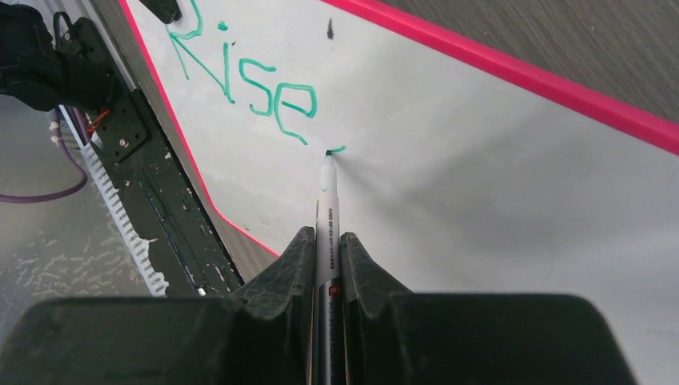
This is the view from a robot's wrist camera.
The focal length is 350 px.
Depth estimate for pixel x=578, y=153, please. 4 inches
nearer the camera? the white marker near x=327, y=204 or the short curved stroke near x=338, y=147 The white marker
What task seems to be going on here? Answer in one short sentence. The gripper is writing green letters on a white board with a marker.
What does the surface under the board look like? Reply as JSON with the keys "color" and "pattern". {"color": "grey-brown", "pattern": "wood grain"}
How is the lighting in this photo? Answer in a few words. Fairly even, with soft shadows.
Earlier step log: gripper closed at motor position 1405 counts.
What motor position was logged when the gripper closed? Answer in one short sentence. The gripper closed at motor position 1405 counts.
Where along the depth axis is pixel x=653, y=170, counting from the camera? 4 inches
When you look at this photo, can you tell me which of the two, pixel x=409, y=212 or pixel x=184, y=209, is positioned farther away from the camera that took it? Pixel x=184, y=209
